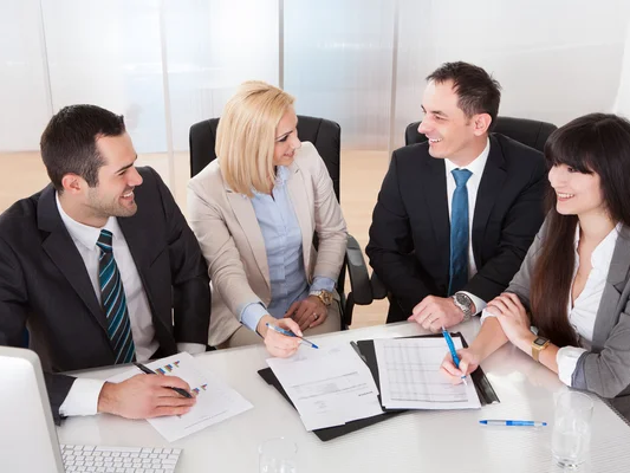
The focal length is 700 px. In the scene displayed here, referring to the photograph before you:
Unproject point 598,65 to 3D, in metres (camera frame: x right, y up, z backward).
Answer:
(1.85, 1.11, -4.51)

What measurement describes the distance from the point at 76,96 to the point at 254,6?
133 cm

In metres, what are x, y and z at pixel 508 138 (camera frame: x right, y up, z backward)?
(0.72, 0.36, -2.56)

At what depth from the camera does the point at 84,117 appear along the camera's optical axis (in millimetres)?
1883

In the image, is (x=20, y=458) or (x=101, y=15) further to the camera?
(x=101, y=15)

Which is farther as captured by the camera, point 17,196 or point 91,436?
point 17,196

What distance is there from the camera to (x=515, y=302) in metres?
1.90

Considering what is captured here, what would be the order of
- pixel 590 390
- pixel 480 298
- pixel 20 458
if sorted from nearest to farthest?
pixel 20 458
pixel 590 390
pixel 480 298

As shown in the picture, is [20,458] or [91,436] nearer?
[20,458]

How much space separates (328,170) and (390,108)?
2.18 meters

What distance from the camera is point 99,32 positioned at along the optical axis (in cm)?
451

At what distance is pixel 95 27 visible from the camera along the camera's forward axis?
449cm

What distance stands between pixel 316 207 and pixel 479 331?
0.94m

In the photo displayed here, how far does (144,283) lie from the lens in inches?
80.5

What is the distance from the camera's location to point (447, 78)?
2.46 m

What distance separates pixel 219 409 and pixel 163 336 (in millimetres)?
617

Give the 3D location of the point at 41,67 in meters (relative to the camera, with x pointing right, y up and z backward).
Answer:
(-1.79, 1.10, -4.60)

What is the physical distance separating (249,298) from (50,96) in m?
3.12

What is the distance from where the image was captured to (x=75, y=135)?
1866 mm

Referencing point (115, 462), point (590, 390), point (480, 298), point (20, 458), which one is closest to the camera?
point (20, 458)

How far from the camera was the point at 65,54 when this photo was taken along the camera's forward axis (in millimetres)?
4542

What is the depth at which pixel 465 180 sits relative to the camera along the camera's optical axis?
2.47m

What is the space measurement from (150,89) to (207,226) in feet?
8.48
